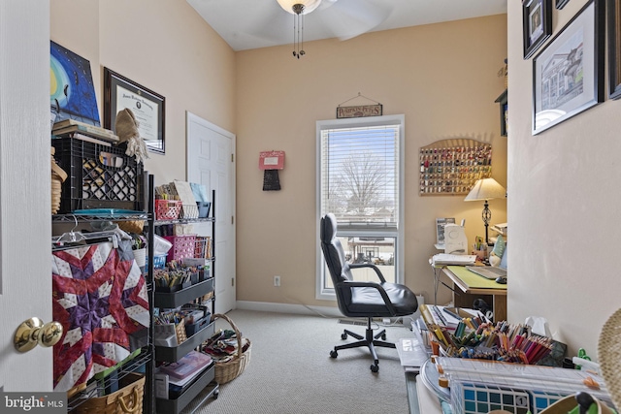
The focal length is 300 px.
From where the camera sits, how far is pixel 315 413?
1.78m

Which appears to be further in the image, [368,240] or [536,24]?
[368,240]

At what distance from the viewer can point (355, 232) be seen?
3309 millimetres

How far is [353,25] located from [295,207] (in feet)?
6.09

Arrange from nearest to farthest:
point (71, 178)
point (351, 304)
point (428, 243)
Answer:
point (71, 178) < point (351, 304) < point (428, 243)

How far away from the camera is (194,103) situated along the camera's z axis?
285 cm

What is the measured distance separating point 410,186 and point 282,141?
149 cm

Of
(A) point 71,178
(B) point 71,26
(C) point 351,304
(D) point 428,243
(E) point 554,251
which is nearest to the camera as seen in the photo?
(E) point 554,251

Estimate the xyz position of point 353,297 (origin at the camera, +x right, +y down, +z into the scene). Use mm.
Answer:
(342, 716, 2410)

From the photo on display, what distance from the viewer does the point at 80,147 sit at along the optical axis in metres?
1.27

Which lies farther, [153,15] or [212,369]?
[153,15]

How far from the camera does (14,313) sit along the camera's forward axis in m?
0.58

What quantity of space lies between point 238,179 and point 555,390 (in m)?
3.30

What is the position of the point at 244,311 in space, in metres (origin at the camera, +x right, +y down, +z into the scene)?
(-0.76, 1.20, 3.49)

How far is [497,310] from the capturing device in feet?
5.88

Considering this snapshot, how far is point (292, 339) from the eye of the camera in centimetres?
276

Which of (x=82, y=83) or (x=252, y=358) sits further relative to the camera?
(x=252, y=358)

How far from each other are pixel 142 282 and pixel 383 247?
2.43 m

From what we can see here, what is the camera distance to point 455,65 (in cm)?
300

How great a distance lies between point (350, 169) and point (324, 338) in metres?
1.73

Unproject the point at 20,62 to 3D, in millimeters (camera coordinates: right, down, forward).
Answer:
(-571, -285, 599)

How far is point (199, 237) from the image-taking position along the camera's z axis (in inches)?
91.4

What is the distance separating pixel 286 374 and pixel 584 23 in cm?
236
